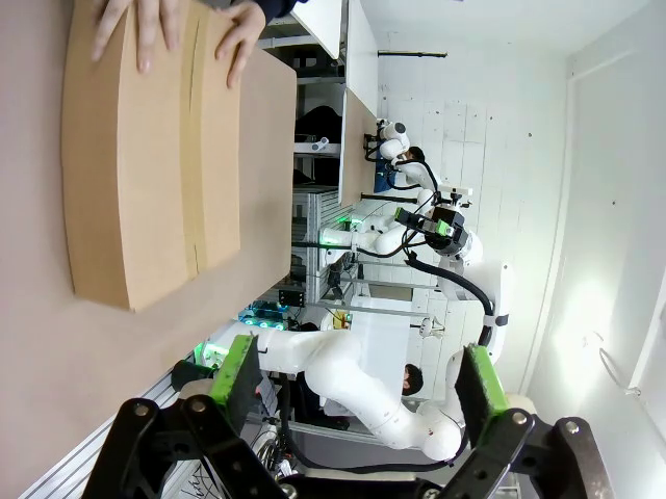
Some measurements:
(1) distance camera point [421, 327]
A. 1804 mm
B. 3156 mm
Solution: B
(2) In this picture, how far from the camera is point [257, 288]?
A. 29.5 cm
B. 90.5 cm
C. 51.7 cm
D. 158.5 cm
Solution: B
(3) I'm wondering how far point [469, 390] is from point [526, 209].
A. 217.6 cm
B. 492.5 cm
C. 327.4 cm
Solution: C
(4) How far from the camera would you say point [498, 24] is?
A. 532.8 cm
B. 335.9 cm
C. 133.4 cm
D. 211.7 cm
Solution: D
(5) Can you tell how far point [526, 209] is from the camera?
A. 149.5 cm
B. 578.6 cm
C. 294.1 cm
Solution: C
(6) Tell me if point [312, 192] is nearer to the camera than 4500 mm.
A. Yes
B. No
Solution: A
